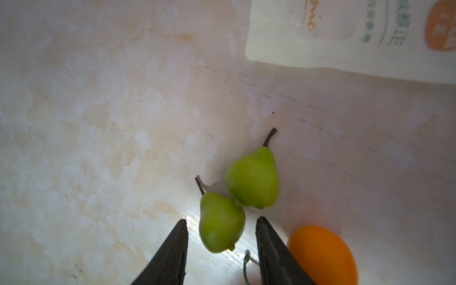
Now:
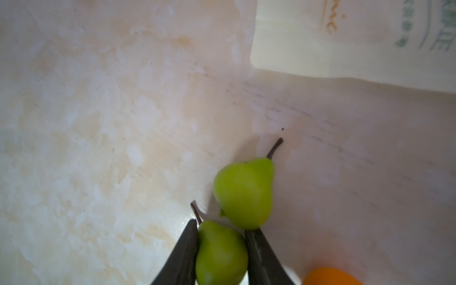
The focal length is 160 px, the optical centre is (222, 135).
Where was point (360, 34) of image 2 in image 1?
[334, 32]
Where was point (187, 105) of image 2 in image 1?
[190, 94]
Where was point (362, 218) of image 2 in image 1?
[338, 185]
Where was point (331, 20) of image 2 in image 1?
[311, 20]
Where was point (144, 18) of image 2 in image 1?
[150, 16]
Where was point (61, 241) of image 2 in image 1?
[72, 222]
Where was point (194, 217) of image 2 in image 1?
[196, 192]
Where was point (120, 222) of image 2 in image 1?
[129, 201]
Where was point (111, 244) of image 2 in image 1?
[121, 221]
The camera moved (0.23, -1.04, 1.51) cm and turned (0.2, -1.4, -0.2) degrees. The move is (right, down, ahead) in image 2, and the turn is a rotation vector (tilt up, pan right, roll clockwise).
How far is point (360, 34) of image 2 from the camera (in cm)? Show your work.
Match in image 1: (334, 32)
Lens distortion: small, but non-square pixels can throw off triangulation
Estimated depth ≈ 7.0 cm
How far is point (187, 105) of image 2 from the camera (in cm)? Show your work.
Match in image 1: (190, 94)
Lens distortion: small
Without the rotation = (190, 94) rotated by (-0.2, 1.4, 0.2) degrees = (194, 95)
Disparity in y = 95 − 105 = -10 px
Pixels from centre = 95 − 135 = -40 px
Depth = (focal length × move down − pixels from centre × move ahead) ÷ disparity = (160 × (-1.04) − (-40) × 1.51) ÷ (-10) = (-166.4 − (-60.4)) ÷ (-10) = -106 ÷ (-10) = 10.6 cm
